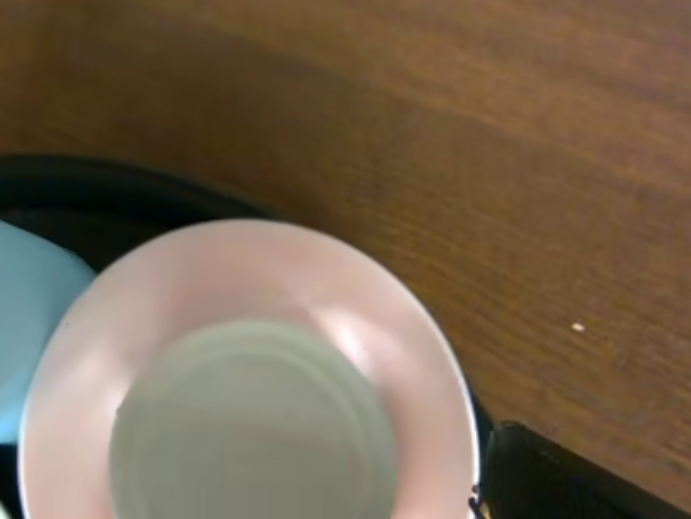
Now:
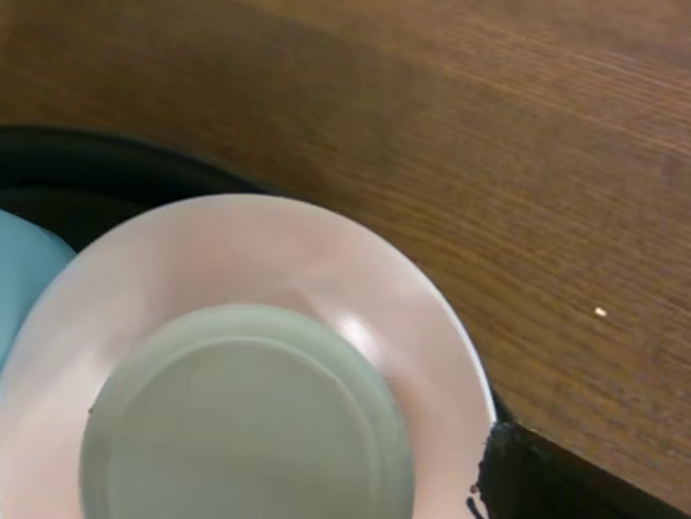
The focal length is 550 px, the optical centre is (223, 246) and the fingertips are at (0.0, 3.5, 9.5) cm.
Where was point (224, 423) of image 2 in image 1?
[233, 421]
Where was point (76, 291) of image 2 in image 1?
[98, 308]
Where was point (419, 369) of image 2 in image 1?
[406, 378]
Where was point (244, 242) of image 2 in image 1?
[249, 264]
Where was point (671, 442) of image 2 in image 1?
[643, 448]
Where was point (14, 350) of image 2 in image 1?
[42, 361]
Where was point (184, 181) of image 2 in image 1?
[193, 205]
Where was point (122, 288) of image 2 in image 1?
[140, 305]
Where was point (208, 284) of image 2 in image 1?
[218, 302]
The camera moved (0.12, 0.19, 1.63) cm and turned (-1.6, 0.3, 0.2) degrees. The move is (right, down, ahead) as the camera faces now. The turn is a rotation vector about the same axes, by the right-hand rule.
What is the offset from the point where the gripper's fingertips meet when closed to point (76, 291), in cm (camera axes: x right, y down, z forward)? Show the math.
Same point in image 1: (98, 308)
Lens distortion: small
Corrected for the turn = (98, 308) rotated by (1.6, -0.3, -0.2) degrees = (96, 293)
Disparity in x = 96 - 76 = 20 px
Pixels from centre = 96 - 223 = -127 px
Depth = (focal length * move right - pixels from centre * move ahead) / disparity = (550 * 0.12 - (-127) * 1.63) / 20 = (66 - (-207.01)) / 20 = 273.01 / 20 = 13.7 cm
Right of the camera = (x - centre x) * depth / focal length = (76 - 223) * 13.7 / 550 = -3.7 cm
Down from the camera = (y - centre y) * depth / focal length = (291 - 246) * 13.7 / 550 = 1.1 cm
Offset = (right, down, depth) - fingertips = (-3.7, 1.1, 13.7) - (0.0, 3.5, 9.5) = (-3.7, -2.4, 4.2) cm
Between the fingers? no
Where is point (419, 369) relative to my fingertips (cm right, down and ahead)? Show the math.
Same point in image 1: (406, 378)
Lens distortion: small
Corrected for the turn = (406, 378) rotated by (1.6, -0.3, -0.2) degrees = (402, 361)
Disparity in x = 402 - 419 = -17 px
Pixels from centre = 402 - 223 = 179 px
Depth = (focal length * move right - pixels from centre * move ahead) / disparity = (550 * 0.12 - 179 * 1.63) / (-17) = (66 - 291.77) / (-17) = -225.77 / (-17) = 13.3 cm
Right of the camera = (x - centre x) * depth / focal length = (419 - 223) * 13.3 / 550 = 4.7 cm
Down from the camera = (y - centre y) * depth / focal length = (369 - 246) * 13.3 / 550 = 3.0 cm
Offset = (right, down, depth) - fingertips = (4.7, 3.0, 13.3) - (0.0, 3.5, 9.5) = (4.7, -0.5, 3.8) cm
Between the fingers? no
